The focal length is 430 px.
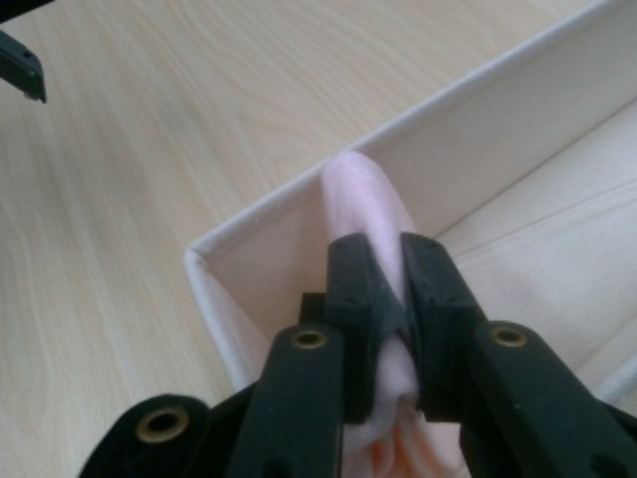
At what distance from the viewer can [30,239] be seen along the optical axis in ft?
0.944

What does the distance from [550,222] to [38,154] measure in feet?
1.154

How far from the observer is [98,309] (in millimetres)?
250

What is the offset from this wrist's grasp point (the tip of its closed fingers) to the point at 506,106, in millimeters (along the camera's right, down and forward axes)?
(65, -63, 68)

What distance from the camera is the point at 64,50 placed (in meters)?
0.399

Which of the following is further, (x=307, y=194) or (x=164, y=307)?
(x=164, y=307)

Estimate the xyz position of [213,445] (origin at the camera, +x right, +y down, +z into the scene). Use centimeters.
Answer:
(-1.5, 2.9, 6.1)

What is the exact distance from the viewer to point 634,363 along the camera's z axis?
98 mm

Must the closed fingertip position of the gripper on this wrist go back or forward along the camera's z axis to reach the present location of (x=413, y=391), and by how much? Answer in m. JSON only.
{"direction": "back", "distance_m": 0.032}

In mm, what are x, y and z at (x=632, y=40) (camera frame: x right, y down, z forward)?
(153, -96, 201)

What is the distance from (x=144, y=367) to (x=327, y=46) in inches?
10.35

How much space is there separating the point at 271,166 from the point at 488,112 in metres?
0.148

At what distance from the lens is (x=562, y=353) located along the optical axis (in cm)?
19.0

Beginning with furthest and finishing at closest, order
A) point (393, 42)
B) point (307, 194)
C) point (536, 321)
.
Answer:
point (393, 42), point (536, 321), point (307, 194)

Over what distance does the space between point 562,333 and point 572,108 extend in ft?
0.376

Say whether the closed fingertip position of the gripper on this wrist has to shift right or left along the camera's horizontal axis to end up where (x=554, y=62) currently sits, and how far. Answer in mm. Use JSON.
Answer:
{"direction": "right", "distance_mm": 85}

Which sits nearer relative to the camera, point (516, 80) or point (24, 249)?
point (516, 80)

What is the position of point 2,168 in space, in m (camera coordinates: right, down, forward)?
(-0.231, -0.052, 0.329)

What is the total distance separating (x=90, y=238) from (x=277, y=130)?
139mm

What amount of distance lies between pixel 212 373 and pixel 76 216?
0.502ft

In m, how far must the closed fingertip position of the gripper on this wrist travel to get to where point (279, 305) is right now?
0.078

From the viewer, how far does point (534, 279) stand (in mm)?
208

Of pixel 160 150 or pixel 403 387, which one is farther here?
pixel 160 150

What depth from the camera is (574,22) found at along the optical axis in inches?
6.44

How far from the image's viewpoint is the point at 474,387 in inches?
2.74

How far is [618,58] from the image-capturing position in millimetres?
206

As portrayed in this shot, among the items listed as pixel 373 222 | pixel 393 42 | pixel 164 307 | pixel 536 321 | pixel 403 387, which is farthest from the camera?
pixel 393 42
